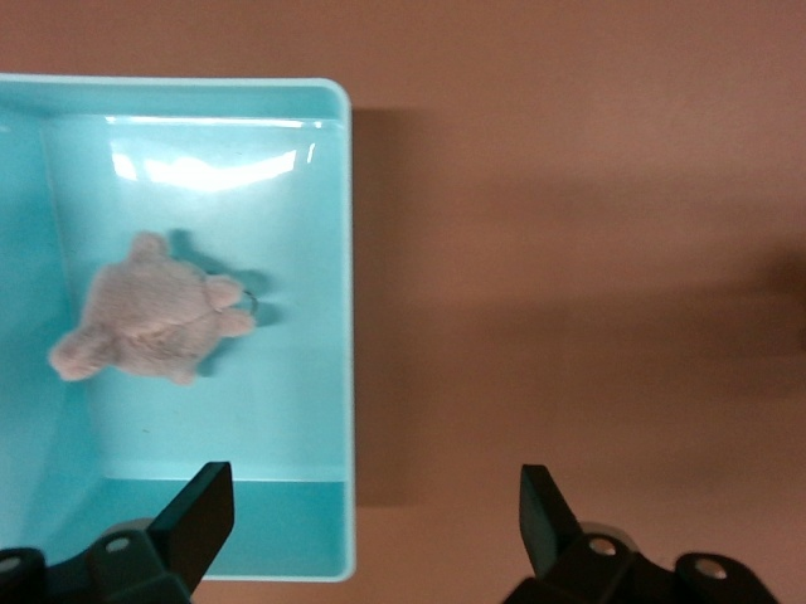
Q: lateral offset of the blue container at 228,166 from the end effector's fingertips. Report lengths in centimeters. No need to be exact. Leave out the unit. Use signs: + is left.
12
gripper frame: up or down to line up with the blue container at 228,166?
up
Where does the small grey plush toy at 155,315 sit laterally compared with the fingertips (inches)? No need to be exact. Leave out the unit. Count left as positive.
6
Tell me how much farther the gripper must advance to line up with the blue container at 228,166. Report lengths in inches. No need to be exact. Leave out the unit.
8
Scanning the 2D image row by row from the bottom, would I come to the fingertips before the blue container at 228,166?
yes
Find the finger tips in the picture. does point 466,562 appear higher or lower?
lower
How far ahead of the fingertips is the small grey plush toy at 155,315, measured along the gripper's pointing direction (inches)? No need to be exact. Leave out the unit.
6
